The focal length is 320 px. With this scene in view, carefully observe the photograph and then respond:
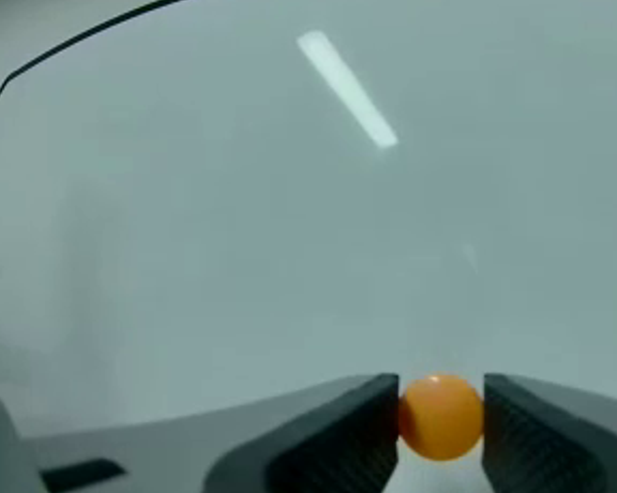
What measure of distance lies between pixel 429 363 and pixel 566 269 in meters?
0.085

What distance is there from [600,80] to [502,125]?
0.092m

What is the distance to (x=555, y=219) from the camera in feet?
0.438

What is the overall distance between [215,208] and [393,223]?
0.113m

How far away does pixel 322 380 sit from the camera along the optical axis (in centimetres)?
16.0

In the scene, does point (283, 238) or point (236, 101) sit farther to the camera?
point (236, 101)

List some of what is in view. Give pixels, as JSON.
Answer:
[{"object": "orange magnet", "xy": [444, 416]}]

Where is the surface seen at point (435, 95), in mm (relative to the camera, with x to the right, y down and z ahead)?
(76, -98, 182)

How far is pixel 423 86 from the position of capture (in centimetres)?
18.8

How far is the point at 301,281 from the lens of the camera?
0.585 ft

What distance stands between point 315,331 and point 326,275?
0.029 meters

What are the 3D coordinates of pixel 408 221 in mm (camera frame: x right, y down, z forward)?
(51, -13, 165)

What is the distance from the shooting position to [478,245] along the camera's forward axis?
14.7 centimetres

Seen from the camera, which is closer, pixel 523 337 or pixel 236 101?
pixel 523 337

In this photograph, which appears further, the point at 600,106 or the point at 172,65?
the point at 172,65

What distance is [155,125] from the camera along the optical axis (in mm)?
267

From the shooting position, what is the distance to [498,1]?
0.628ft

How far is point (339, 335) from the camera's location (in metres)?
0.163
